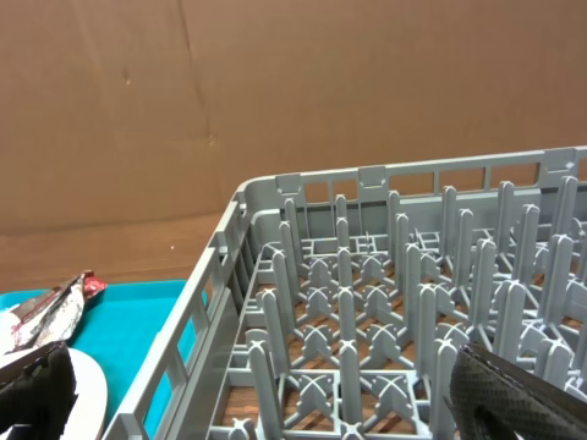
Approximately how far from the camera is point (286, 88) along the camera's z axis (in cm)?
56.3

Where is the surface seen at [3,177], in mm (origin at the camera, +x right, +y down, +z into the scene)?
(-491, -71, 628)

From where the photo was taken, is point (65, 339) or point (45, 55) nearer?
point (65, 339)

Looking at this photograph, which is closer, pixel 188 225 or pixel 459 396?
pixel 459 396

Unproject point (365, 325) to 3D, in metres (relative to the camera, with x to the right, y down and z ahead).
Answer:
(0.064, 0.096, 0.367)

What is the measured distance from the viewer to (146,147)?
1.974 ft

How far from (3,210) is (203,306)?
0.584m

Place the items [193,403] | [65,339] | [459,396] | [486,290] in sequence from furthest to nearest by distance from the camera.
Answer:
[65,339], [486,290], [193,403], [459,396]

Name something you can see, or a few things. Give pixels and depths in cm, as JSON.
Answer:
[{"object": "wrapper", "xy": [56, 311], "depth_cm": 38.4}]

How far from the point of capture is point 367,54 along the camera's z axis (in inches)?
21.36

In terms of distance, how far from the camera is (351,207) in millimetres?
468

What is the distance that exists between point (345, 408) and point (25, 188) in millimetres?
645

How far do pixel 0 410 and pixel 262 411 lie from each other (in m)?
0.202

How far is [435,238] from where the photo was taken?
17.08 inches

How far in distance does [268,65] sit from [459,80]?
0.261m

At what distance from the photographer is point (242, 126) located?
1.926ft

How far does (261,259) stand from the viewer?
0.448 meters

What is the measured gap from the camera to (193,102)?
571 mm
